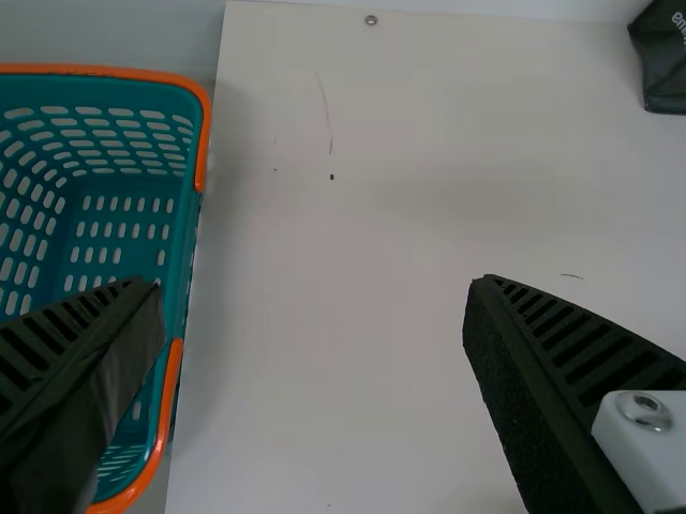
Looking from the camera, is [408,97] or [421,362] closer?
[421,362]

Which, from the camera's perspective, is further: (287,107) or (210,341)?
(287,107)

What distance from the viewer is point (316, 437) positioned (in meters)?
0.352

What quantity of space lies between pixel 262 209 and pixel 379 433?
233 mm

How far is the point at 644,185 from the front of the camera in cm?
44.0

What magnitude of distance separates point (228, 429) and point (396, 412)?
0.143m

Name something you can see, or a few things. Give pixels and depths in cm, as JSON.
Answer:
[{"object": "teal basket", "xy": [107, 74], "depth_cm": 39.8}]

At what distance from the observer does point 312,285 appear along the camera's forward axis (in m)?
0.392

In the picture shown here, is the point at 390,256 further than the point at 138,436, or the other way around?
the point at 138,436

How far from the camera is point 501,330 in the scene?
0.296ft

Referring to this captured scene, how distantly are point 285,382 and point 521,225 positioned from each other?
0.276m

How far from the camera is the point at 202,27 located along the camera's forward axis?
1.700 ft

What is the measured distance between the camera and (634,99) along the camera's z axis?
474 mm

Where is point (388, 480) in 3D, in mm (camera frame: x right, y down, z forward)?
(38, 191, 345)

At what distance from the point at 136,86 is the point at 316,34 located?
0.208 m

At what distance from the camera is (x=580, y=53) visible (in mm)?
492

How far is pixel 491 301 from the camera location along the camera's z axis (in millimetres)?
100

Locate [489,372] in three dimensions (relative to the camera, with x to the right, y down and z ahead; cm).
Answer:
(3.4, 2.8, 9.7)
